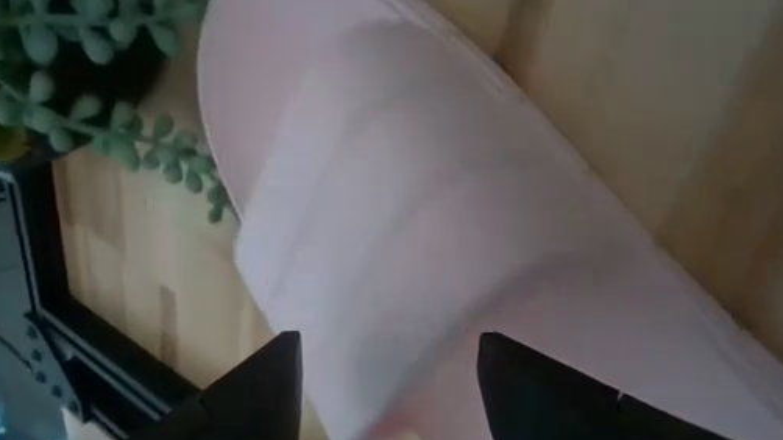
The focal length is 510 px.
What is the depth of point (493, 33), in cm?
13.7
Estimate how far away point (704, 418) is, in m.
0.136
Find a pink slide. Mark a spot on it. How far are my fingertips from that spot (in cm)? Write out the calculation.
Where the fingertips would meet: pixel (393, 359), depth: about 11.0 cm
Pink slide: pixel (470, 253), depth: about 12.3 cm
Forward = object depth - fingertip depth = 12.3 - 11.0 = 1.3 cm
Right of the fingertips: about 2.0 cm
Down from the fingertips: about -2.3 cm
Total distance = sqrt(forward^2 + right^2 + down^2) = sqrt(1.3^2 + 2.0^2 + (-2.3)^2) = 3.3 cm
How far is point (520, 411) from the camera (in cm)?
8.7
